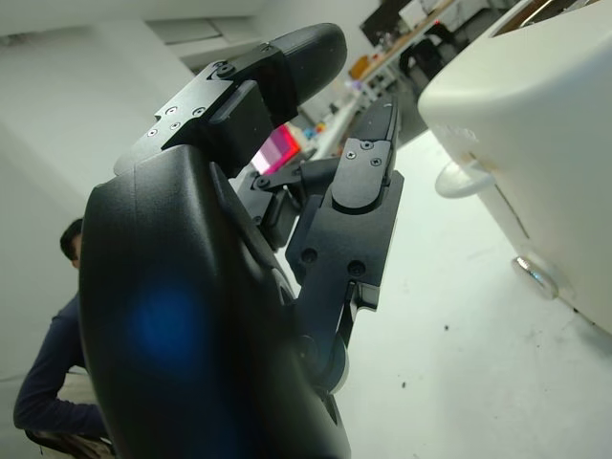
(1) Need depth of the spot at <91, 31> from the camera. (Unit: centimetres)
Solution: approximately 234.5 cm
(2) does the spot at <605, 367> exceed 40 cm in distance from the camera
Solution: no
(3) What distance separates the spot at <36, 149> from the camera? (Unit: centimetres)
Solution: approximately 177.7 cm
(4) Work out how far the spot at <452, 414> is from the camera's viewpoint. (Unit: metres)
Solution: approximately 0.205 m
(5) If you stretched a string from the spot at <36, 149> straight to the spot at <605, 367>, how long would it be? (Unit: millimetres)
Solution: approximately 2515 mm
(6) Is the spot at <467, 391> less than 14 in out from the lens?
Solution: yes
